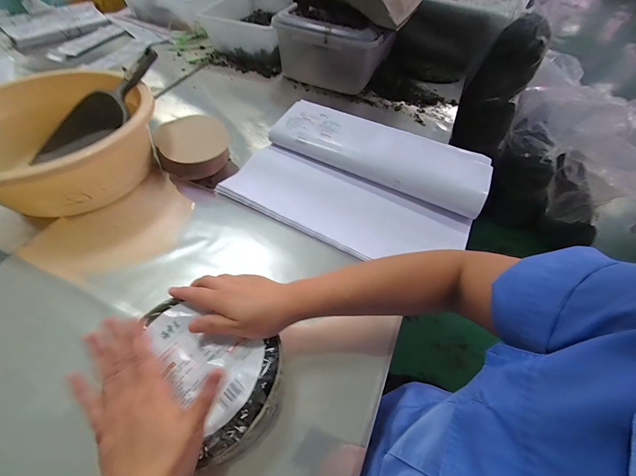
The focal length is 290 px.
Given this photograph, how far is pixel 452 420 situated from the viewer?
0.831 ft

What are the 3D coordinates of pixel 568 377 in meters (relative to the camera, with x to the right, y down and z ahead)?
(0.171, 0.095, 0.198)

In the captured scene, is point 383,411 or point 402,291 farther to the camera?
point 383,411

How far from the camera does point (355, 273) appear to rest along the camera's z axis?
357mm

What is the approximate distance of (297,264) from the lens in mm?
501

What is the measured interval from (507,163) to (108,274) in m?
1.436

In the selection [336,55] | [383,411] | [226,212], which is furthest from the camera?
[336,55]

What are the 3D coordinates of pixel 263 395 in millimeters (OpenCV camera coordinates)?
(-60, 174, 321)

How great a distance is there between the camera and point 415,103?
88.2 centimetres

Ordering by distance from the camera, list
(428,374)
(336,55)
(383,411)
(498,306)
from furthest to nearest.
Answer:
(428,374), (336,55), (383,411), (498,306)

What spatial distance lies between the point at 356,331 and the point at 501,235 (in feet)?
4.156

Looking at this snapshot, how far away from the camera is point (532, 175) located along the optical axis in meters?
1.232

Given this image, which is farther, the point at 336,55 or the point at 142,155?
the point at 336,55

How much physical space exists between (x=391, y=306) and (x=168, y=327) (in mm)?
277

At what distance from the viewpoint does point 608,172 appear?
1102 millimetres

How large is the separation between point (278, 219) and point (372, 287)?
26.1 cm

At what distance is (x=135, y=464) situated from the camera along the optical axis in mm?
248

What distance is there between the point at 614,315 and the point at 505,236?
56.00 inches

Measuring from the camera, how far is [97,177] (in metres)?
0.518

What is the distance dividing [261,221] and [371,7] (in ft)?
2.138

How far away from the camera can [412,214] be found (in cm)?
58.1

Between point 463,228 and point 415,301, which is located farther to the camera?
point 463,228

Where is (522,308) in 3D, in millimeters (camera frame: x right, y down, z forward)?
(188, 64, 267)
